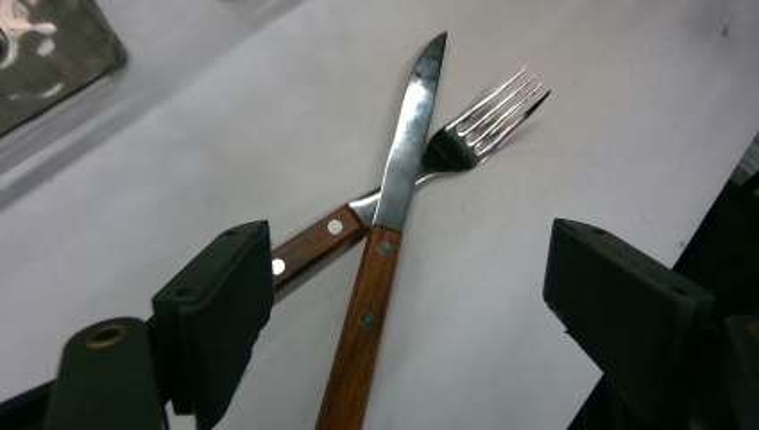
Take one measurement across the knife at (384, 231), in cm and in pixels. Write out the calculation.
Actual size ≈ 1.4 cm
Opposite edges: (368, 227), (401, 236)
Size in the image = √((401 - 368)² + (236 - 227)²) = 34 px
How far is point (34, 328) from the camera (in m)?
0.137
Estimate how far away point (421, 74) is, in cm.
18.6
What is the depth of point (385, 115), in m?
0.184
